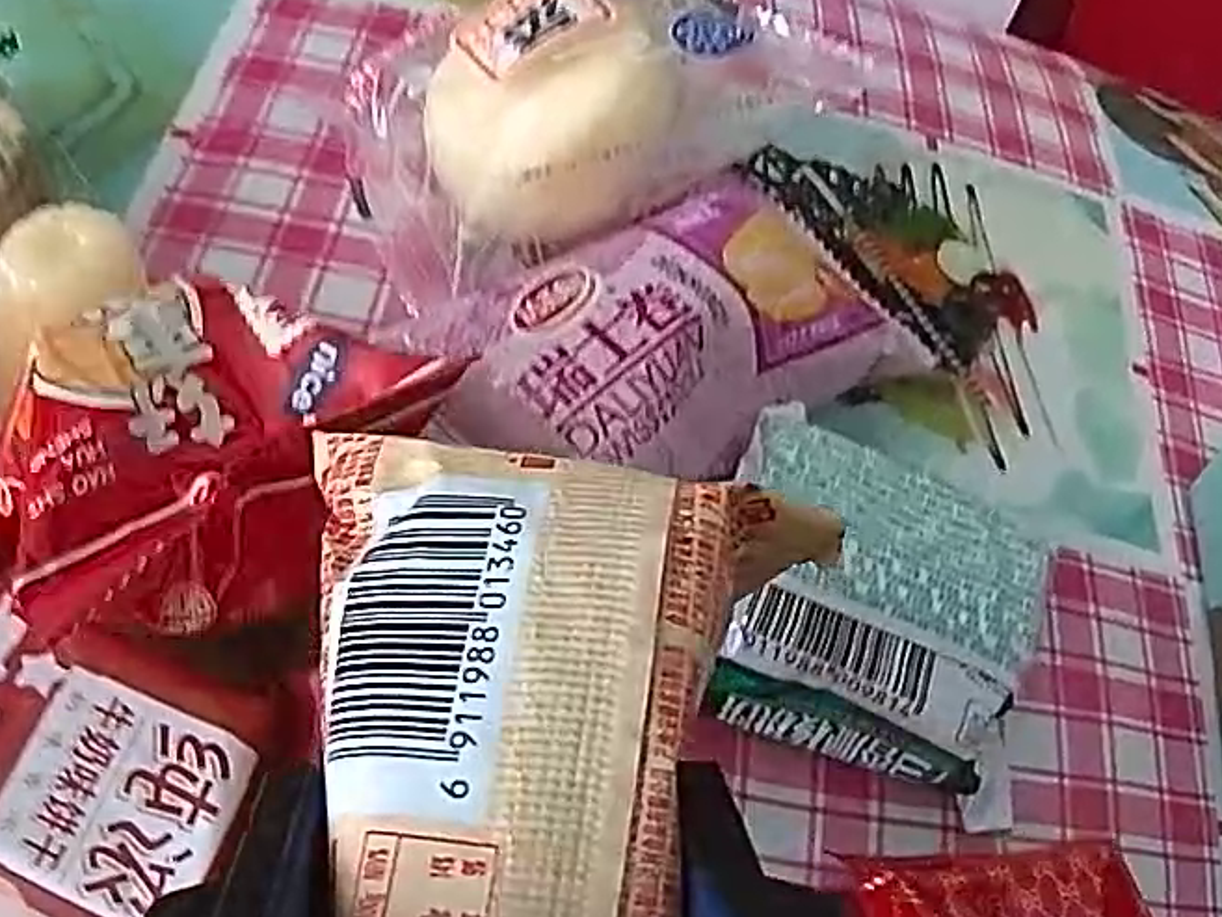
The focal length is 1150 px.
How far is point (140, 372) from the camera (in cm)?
17.0
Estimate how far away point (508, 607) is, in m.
0.11
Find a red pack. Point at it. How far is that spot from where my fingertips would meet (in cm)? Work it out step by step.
Where the fingertips would meet: pixel (479, 803), depth ≈ 13.1 cm
Red pack: pixel (151, 495), depth ≈ 16.3 cm
Ahead = object depth - fingertip depth = 16.3 - 13.1 = 3.2 cm
Right of the fingertips ≈ -4.8 cm
Down from the fingertips ≈ -3.6 cm
Straight-line distance = √(ahead² + right² + down²) = √(3.2² + (-4.8)² + (-3.6)²) = 6.8 cm
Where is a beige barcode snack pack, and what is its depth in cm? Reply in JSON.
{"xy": [523, 622], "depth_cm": 11.1}
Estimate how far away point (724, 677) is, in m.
0.18
